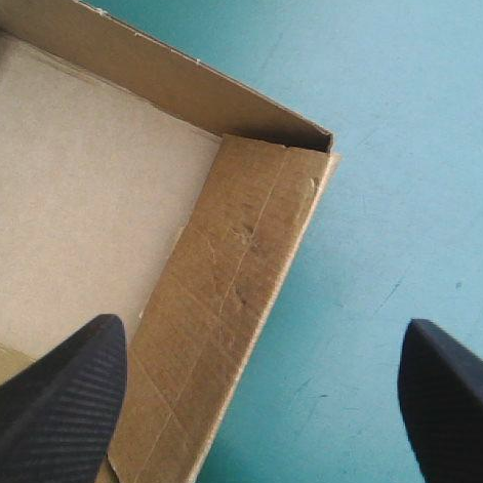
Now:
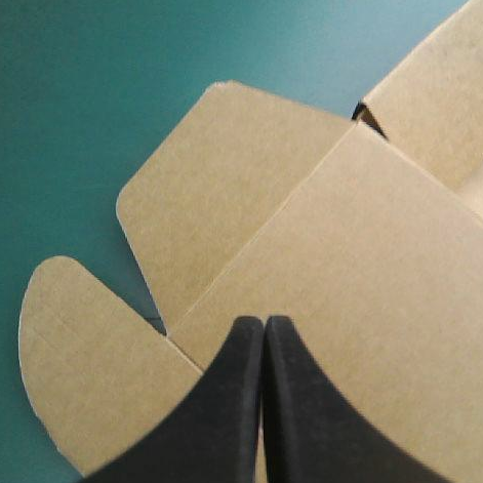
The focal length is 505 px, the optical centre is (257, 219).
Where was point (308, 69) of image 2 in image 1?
[385, 67]
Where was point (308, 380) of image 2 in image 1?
on the gripper
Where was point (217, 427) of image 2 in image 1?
on the gripper
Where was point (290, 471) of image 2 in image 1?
on the gripper
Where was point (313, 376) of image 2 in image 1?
on the gripper
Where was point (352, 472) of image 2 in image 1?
on the gripper
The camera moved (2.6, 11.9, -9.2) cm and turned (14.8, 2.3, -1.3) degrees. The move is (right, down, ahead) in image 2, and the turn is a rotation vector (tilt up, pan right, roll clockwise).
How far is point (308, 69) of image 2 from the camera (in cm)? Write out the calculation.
In image 1: (385, 67)
Lens distortion: small
With the camera's turn undone = (385, 67) rotated by (-14.8, -2.3, 1.3) degrees = (361, 205)
Disparity in y = 205 - 69 = 136 px
Pixels from centre = 205 - 219 = -14 px
Depth = (focal length · move down - pixels from centre · move ahead) / disparity = (505 · 11.9 - (-14) · (-9.2)) / 136 = (6009.5 - 128.8) / 136 = 5880.7 / 136 = 43.2 cm
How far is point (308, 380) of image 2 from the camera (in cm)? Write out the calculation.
In image 1: it moves with the camera, so can't triangulate
Depth ≈ 8.9 cm
